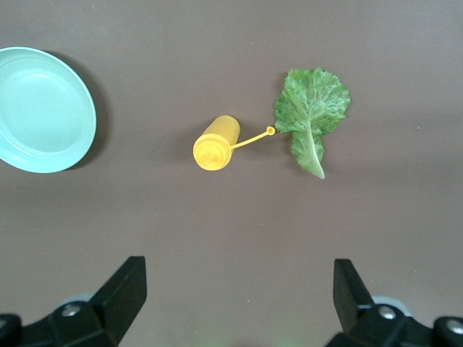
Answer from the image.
A person stands opposite the camera, facing it. Is 'reach left from the lettuce' the right advice for getting the yellow bottle located at (214, 147)?
no

Using only one horizontal arrow key, which one, right or left, walks a crosshair from the yellow bottle located at (214, 147) onto the lettuce?
right

